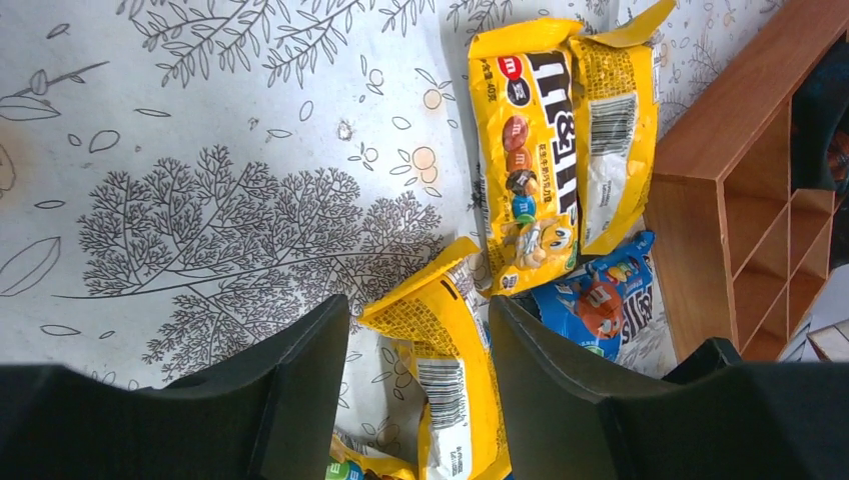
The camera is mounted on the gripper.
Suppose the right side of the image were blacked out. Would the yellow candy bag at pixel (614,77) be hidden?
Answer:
Yes.
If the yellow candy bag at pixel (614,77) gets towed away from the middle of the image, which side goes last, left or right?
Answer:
Left.
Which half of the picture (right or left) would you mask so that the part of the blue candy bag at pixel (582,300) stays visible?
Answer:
Left.
